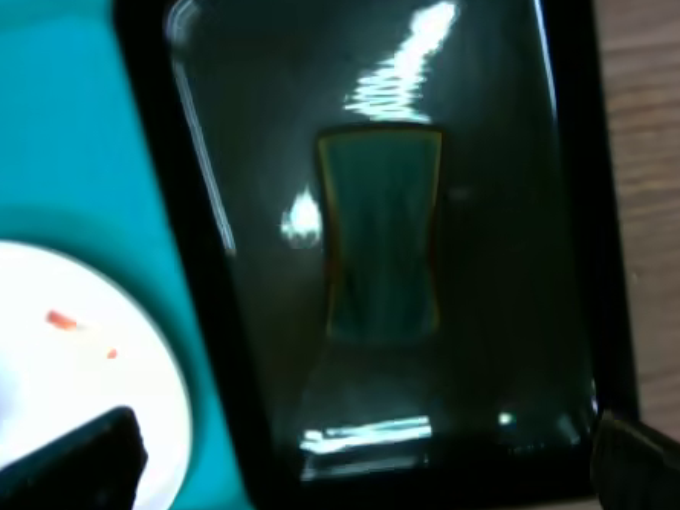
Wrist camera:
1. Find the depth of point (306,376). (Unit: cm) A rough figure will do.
roughly 26 centimetres
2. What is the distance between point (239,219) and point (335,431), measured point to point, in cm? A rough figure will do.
roughly 12 centimetres
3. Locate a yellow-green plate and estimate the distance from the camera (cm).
I'd need a view that shows the yellow-green plate, and this one doesn't.
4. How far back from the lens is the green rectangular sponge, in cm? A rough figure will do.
roughly 24 centimetres
